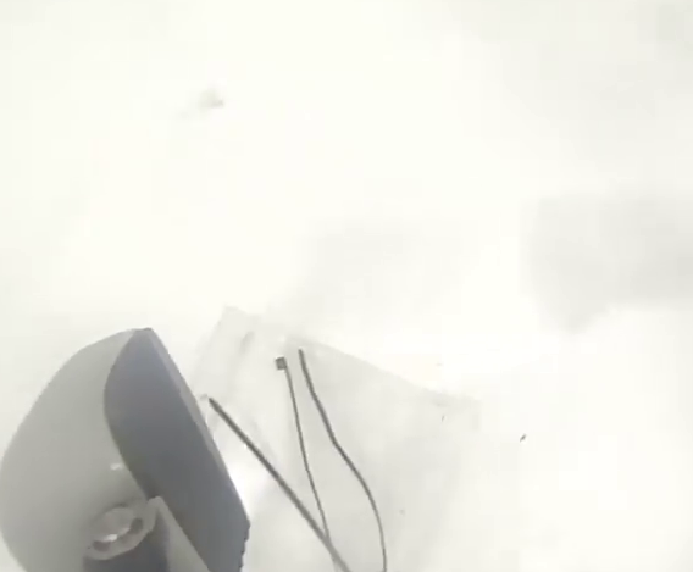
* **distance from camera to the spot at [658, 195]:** 26.0 cm.
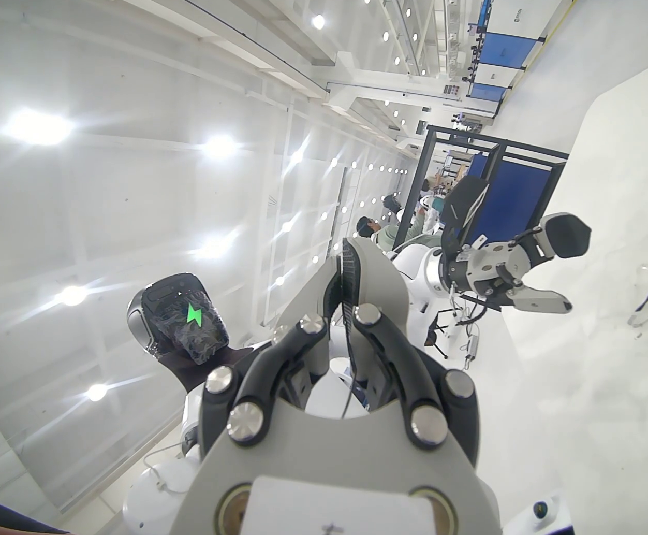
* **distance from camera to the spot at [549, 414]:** 36.9 cm.
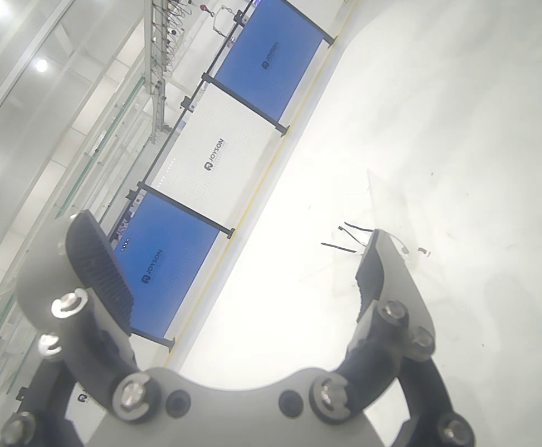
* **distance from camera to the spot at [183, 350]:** 257.9 cm.
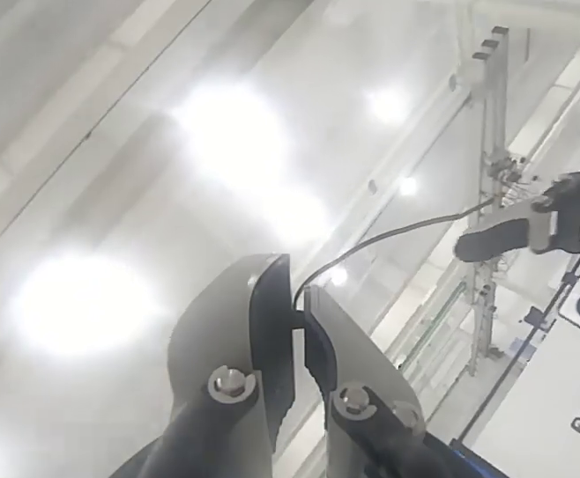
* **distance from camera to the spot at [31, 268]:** 578.0 cm.
